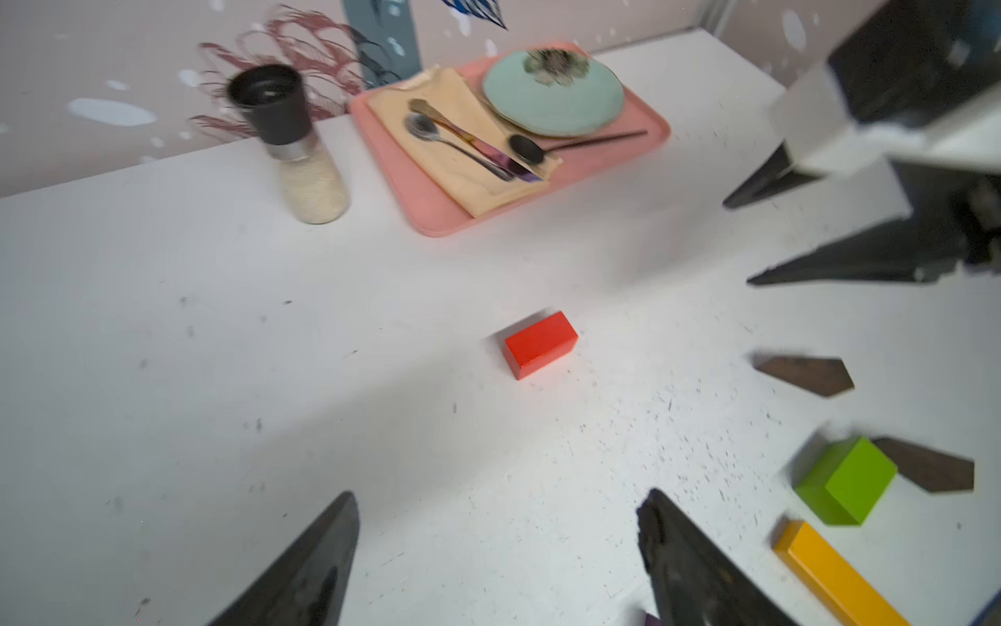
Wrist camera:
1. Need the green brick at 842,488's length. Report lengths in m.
0.068
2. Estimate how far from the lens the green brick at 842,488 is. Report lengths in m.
0.255
